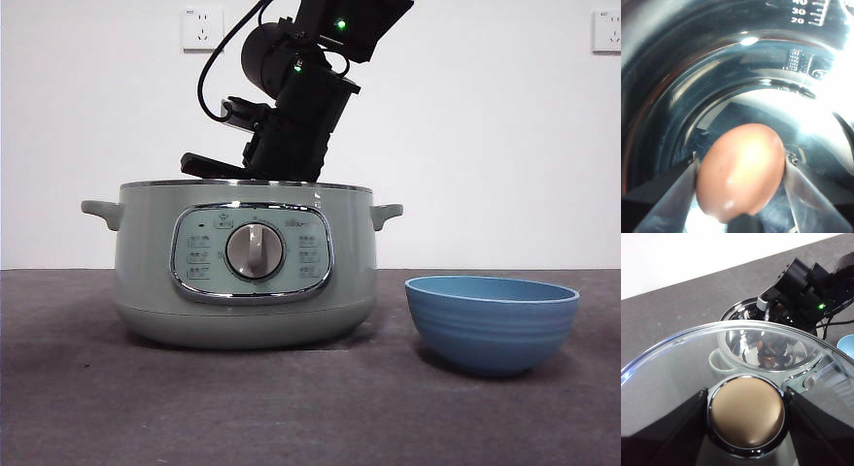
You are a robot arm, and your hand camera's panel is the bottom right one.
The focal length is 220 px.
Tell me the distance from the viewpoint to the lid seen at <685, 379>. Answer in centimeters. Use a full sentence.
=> The distance between the lens and the lid seen at <685, 379> is 19.8 cm.
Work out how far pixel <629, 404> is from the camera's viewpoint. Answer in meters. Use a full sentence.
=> The distance between the lens and pixel <629, 404> is 0.177 m.
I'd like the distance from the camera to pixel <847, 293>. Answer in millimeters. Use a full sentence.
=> Pixel <847, 293> sits 342 mm from the camera.
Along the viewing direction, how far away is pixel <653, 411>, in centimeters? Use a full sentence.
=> In this image, the depth of pixel <653, 411> is roughly 18.1 cm.
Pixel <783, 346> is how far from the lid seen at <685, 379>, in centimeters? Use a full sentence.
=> The lid seen at <685, 379> and pixel <783, 346> are 9.6 cm apart.
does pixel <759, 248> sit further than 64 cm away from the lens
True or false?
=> True.
